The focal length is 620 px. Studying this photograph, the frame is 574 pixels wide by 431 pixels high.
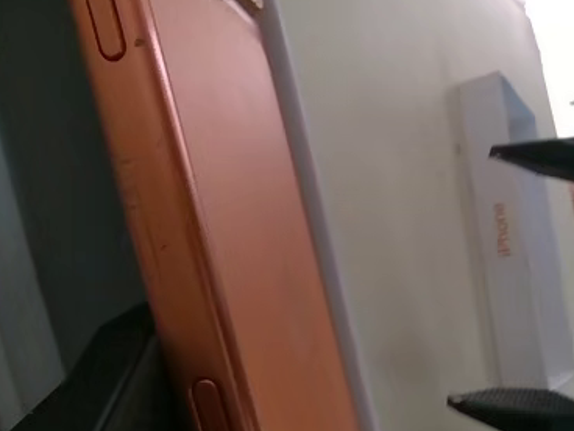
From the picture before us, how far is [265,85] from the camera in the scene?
0.426 feet

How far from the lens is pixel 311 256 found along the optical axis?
0.13 metres

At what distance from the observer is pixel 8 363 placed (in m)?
0.09

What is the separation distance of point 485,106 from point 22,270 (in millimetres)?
319

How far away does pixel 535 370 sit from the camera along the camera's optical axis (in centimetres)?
31.8

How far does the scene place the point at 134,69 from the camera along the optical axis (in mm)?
74

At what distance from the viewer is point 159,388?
0.07m

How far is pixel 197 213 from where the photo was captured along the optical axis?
74 mm

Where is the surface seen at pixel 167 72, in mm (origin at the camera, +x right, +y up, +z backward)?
(-14, 17, -77)

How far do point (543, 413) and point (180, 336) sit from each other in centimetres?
14.5

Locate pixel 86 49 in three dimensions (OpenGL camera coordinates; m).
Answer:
(-0.023, 0.019, -0.075)

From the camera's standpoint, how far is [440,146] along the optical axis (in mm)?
324

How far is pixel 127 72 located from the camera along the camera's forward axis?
2.92 inches

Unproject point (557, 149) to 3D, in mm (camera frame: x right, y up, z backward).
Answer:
(85, 21, -187)

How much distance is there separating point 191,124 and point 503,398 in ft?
0.49
